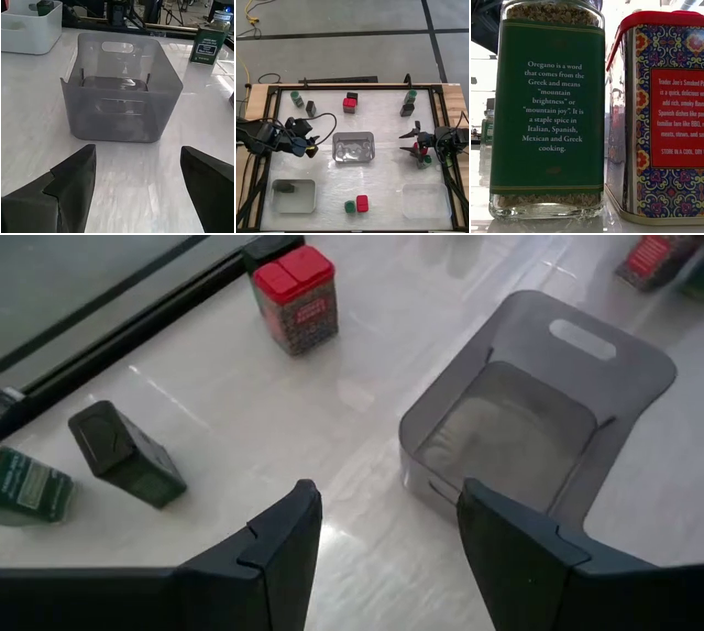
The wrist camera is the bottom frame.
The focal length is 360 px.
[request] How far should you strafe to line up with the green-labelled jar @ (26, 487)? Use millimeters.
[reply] left: 255
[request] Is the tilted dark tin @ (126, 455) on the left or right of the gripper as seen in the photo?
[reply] left
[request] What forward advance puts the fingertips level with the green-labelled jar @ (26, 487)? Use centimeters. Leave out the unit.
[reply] 13.6
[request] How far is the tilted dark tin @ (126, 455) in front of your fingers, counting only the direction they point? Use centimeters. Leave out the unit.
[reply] 12.0
